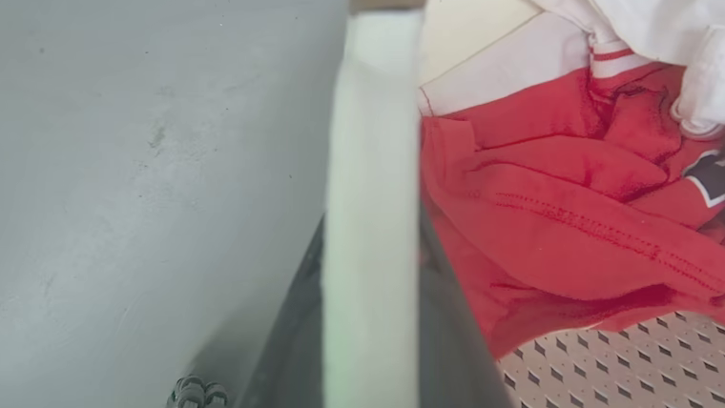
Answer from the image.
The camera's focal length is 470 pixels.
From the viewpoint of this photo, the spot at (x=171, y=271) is 314 millimeters away.
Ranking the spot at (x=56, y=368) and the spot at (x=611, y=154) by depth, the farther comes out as the spot at (x=56, y=368).
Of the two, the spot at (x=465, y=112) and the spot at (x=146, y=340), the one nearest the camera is the spot at (x=465, y=112).
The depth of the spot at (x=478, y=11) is 220 millimeters.
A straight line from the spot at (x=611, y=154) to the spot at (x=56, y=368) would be 364 millimeters long.
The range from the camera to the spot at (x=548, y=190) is 202 millimeters.
